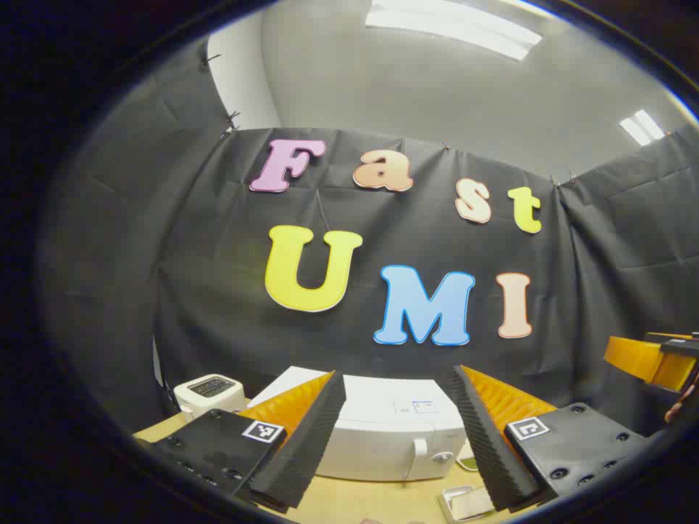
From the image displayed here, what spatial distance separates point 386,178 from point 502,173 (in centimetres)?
66.6

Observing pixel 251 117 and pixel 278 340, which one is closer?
pixel 278 340

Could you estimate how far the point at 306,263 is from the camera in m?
0.831

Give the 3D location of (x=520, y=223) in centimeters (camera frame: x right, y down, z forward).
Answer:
(81.5, -22.5, 88.6)

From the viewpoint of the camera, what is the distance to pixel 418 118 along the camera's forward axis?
1.830 metres

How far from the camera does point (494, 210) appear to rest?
2.985 feet

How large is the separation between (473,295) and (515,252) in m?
0.334

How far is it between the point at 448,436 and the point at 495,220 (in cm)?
98.5

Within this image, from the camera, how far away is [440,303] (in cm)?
79.6

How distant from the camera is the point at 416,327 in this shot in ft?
2.536

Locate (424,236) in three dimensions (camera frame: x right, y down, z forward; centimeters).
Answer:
(28.9, -11.3, 87.0)

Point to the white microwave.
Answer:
(380, 443)

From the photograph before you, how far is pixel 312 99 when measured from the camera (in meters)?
1.860

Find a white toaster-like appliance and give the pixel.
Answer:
(209, 393)

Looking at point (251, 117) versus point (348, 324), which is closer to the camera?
point (348, 324)

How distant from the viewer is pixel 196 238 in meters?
0.818

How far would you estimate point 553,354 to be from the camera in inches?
25.34

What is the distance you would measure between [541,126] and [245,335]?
9.440 ft
